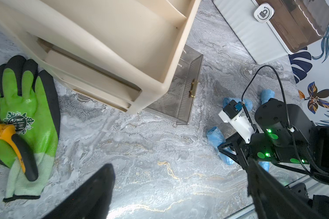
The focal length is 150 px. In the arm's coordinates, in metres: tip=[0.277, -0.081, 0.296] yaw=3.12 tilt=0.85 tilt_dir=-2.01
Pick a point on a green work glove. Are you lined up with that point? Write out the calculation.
Green work glove: at (23, 110)
Where the gripper would land if lowered straight down: (130, 145)
Offset right in the image ≈ -0.197 m
Offset up in the image ≈ 0.064 m
Image right, in the arm's axes = (cos(yaw), sin(yaw)) = (cos(3.12), sin(3.12)) = (-1.000, 0.022)
Image up, in the arm's axes = (-sin(yaw), cos(yaw)) = (-0.022, -1.000)
Move = offset right · image right + offset up · image up = -0.197 · (-1.000, 0.022) + 0.064 · (-0.022, -1.000) = (0.196, -0.068) m
Target = tip + move = (0.277, -0.081) + (0.196, -0.068) = (0.473, -0.149) m
Distance to move = √(0.196² + (-0.068)²) = 0.207 m
Lined up (within 0.02 m)? 0.207 ≥ 0.02, so no
